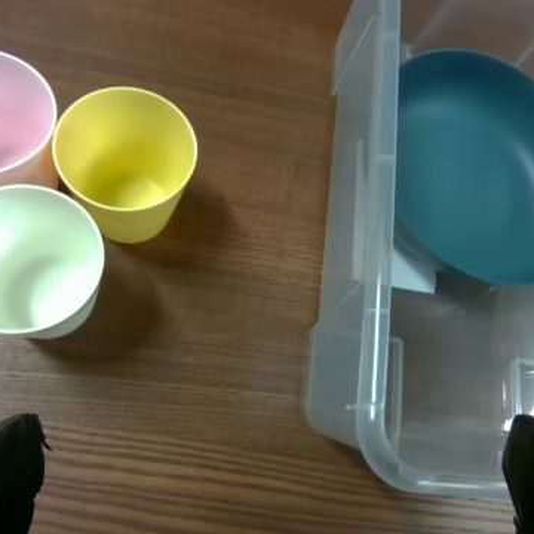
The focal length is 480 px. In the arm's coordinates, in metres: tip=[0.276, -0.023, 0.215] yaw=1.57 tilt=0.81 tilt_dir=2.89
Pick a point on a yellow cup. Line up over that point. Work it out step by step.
Yellow cup: pixel (125, 140)
Going straight down, the gripper lands at: (182, 430)
Offset right in the image ≈ -0.052 m
Offset up in the image ≈ 0.178 m
Image right, in the arm's axes = (cos(yaw), sin(yaw)) = (cos(1.57), sin(1.57)) = (0.001, 1.000)
Image up, in the arm's axes = (-sin(yaw), cos(yaw)) = (-1.000, 0.001)
Move = offset right · image right + offset up · image up = -0.052 · (0.001, 1.000) + 0.178 · (-1.000, 0.001) = (-0.178, -0.052) m
Goal = tip + move = (0.276, -0.023) + (-0.178, -0.052) = (0.098, -0.075) m
Length of the move = √((-0.178)² + (-0.052)²) = 0.185 m
Lined up already (within 0.02 m)? 0.185 ≥ 0.02, so no
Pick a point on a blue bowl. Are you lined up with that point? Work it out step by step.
Blue bowl: pixel (499, 187)
Going straight down, the gripper lands at: (182, 430)
Offset right in the image ≈ 0.252 m
Offset up in the image ≈ 0.199 m
Image right, in the arm's axes = (cos(yaw), sin(yaw)) = (cos(1.57), sin(1.57)) = (0.001, 1.000)
Image up, in the arm's axes = (-sin(yaw), cos(yaw)) = (-1.000, 0.001)
Move = offset right · image right + offset up · image up = 0.252 · (0.001, 1.000) + 0.199 · (-1.000, 0.001) = (-0.199, 0.252) m
Goal = tip + move = (0.276, -0.023) + (-0.199, 0.252) = (0.077, 0.229) m
Length of the move = √((-0.199)² + 0.252²) = 0.321 m
Lined up (within 0.02 m)? 0.321 ≥ 0.02, so no
